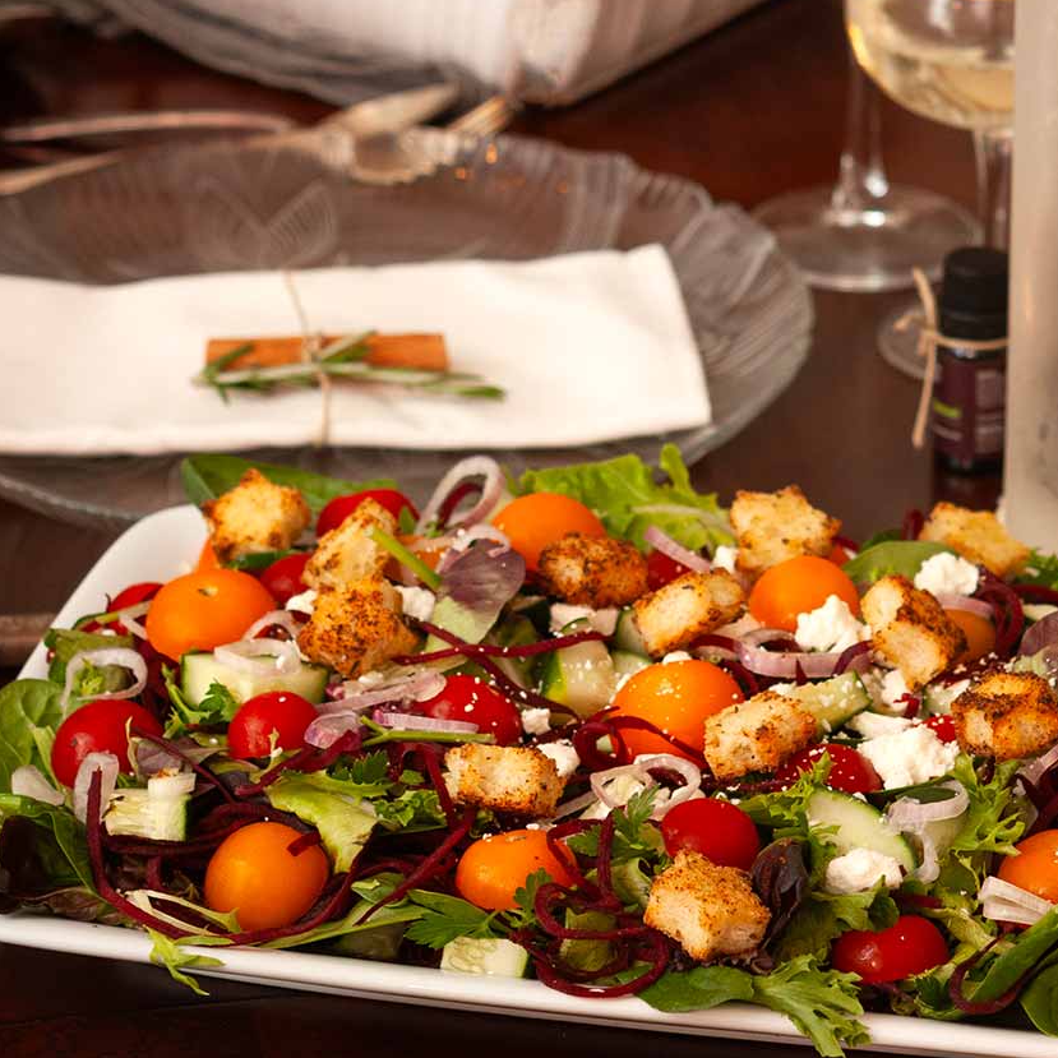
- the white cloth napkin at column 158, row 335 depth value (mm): 1276
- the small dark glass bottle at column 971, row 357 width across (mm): 21
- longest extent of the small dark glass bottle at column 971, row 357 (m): 0.065
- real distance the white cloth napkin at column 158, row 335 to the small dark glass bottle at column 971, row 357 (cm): 26.9
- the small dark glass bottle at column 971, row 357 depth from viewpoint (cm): 117.8
